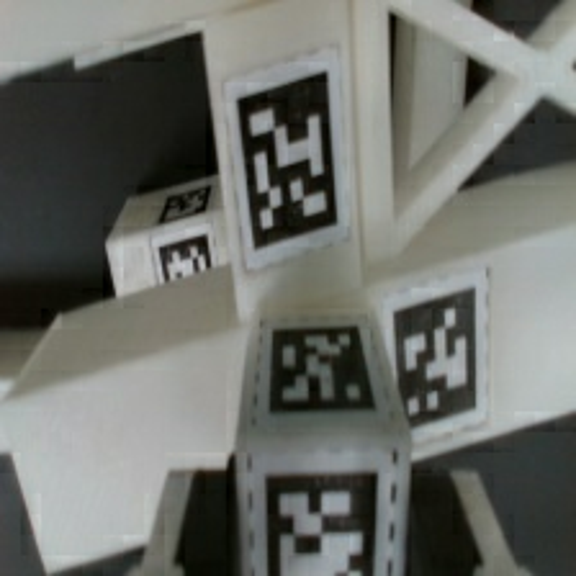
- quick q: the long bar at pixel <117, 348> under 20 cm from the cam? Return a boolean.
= true
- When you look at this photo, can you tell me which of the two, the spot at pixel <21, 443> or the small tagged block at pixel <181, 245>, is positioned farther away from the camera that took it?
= small tagged block at pixel <181, 245>
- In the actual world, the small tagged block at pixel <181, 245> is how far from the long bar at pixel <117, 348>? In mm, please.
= 69
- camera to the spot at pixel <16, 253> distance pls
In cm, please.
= 20.3
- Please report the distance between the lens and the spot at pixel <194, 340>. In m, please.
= 0.107
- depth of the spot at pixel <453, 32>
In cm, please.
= 10.2
